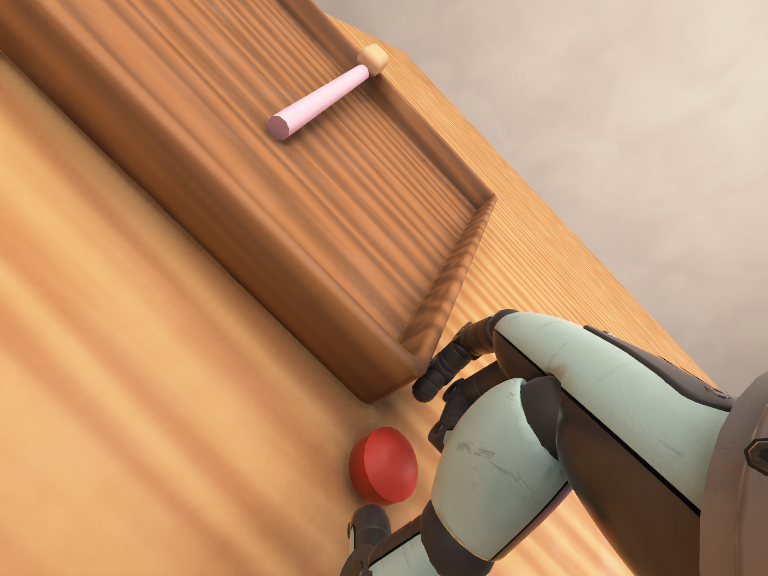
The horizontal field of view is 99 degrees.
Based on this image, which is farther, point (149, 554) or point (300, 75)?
point (300, 75)

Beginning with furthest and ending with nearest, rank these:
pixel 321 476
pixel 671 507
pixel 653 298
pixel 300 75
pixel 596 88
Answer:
pixel 653 298 → pixel 596 88 → pixel 300 75 → pixel 321 476 → pixel 671 507

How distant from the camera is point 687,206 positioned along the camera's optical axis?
174.0cm

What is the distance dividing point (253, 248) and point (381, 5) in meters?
2.33

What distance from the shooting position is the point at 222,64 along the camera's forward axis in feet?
0.80

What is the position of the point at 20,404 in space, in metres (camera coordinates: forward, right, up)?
(0.089, -0.098, -0.031)

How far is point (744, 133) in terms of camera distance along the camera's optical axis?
154.4 centimetres

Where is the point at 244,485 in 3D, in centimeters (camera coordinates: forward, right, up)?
(11.0, -4.7, -6.6)

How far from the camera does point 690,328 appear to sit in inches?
78.19

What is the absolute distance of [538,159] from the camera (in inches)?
74.74

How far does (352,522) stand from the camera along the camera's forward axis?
0.10 metres

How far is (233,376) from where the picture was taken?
0.13 metres

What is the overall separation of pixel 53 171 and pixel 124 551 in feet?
0.45

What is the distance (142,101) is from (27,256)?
2.71 inches

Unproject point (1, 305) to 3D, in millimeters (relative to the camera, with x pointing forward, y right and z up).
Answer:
(98, -114, -5)

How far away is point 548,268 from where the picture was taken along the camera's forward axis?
0.55 metres

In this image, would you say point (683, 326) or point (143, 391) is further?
point (683, 326)

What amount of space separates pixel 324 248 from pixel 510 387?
0.473ft

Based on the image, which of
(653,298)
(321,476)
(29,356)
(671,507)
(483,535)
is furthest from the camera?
(653,298)

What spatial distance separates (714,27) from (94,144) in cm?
229.9

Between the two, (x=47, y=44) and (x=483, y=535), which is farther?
(x=47, y=44)

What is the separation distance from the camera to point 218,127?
0.652 ft

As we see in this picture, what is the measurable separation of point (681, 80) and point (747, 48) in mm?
225
